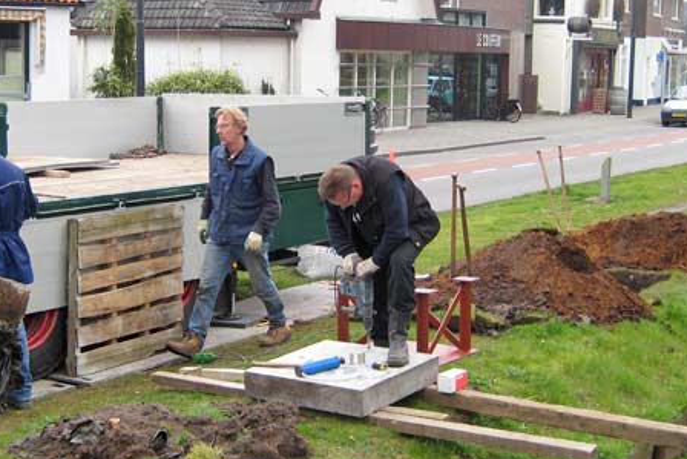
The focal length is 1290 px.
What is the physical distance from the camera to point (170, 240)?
10265mm

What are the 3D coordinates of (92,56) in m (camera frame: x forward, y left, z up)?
(36.16, 7.07, 4.89)

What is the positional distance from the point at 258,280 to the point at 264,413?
8.66ft

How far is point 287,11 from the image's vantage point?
1440 inches

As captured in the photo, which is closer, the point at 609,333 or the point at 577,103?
the point at 609,333

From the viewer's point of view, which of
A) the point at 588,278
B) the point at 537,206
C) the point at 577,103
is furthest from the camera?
the point at 577,103

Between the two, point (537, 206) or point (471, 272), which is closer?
point (471, 272)

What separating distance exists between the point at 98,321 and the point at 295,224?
9.84 feet

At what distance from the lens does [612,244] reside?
15143 mm

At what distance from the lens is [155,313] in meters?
10.2

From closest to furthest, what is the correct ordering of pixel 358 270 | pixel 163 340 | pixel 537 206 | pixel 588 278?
pixel 358 270 → pixel 163 340 → pixel 588 278 → pixel 537 206

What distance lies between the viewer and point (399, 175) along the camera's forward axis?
865 cm

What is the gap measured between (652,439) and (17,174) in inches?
166

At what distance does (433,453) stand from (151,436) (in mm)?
1772

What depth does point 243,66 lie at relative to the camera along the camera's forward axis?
35.6 meters

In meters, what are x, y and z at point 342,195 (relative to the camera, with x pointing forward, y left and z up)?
(8.21, 0.01, 0.21)

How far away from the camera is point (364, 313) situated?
9.38 m

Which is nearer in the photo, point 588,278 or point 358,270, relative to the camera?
point 358,270

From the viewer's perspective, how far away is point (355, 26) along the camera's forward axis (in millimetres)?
38421

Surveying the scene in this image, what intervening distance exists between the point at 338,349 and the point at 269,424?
1.26 metres

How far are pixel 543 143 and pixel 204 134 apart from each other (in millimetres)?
26666

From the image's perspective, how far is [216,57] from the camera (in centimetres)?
3466

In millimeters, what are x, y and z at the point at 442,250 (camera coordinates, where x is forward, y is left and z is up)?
(15005, -1135, -248)
